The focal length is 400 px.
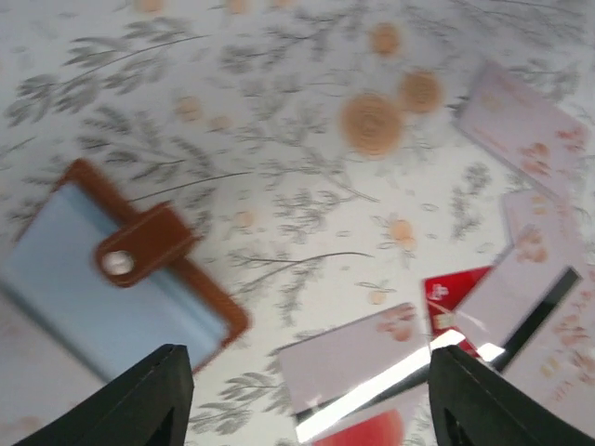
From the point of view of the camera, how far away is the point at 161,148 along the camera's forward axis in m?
0.22

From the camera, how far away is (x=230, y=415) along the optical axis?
0.21 meters

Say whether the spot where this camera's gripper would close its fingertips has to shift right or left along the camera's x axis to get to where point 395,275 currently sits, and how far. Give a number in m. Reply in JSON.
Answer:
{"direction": "right", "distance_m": 0.055}

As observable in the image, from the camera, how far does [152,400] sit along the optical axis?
0.08 metres

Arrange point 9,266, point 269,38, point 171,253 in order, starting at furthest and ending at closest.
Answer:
1. point 269,38
2. point 9,266
3. point 171,253

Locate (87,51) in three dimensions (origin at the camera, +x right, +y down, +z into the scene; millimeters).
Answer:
(-111, -91, 213)

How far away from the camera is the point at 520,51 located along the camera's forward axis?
0.877 feet

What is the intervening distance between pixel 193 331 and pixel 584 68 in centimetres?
31.0

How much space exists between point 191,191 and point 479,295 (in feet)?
0.60

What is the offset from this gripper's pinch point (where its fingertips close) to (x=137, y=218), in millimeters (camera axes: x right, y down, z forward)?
(-67, -36, 65)

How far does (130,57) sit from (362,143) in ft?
0.45

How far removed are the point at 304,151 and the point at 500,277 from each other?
0.479 ft

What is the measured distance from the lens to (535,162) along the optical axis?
0.850 feet

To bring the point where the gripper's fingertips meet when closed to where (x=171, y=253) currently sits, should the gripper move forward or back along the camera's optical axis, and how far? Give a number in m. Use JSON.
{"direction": "forward", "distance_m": 0.066}

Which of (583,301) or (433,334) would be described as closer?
(433,334)

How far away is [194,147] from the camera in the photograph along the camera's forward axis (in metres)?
0.22

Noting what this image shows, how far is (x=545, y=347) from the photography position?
0.25 metres

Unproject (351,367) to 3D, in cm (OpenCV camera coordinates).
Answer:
(3.1, 8.2, 22.8)

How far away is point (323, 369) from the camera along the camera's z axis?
0.738ft

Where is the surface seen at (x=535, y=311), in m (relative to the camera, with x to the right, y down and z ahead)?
(0.152, 0.057, 0.252)

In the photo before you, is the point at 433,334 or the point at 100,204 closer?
the point at 100,204

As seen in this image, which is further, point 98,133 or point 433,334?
point 433,334

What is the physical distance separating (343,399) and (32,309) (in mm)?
166

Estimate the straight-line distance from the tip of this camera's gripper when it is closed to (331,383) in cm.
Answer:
14.2

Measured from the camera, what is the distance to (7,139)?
0.665ft

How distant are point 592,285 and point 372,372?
0.538ft

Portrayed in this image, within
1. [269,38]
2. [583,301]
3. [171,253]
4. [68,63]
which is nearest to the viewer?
[171,253]
